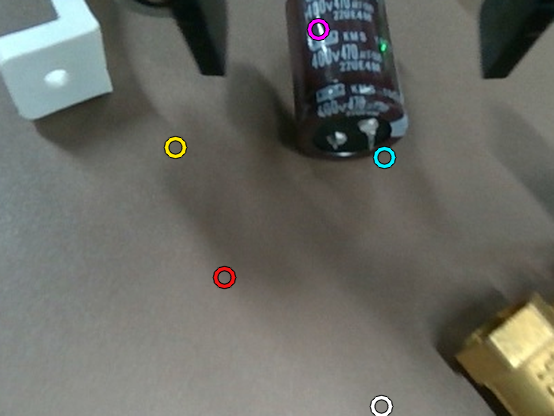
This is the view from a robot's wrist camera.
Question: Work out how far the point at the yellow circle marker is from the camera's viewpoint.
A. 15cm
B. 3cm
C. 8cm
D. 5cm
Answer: A

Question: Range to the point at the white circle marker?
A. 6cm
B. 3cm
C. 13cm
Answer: C

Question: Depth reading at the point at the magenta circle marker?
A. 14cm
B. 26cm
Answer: A

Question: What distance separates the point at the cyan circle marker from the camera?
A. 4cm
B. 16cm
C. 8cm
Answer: B

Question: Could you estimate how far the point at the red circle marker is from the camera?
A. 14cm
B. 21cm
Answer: A

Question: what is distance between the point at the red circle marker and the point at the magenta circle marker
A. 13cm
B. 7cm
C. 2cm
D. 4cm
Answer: B

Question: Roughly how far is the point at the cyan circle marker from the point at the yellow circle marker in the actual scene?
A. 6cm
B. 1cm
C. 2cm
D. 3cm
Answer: A

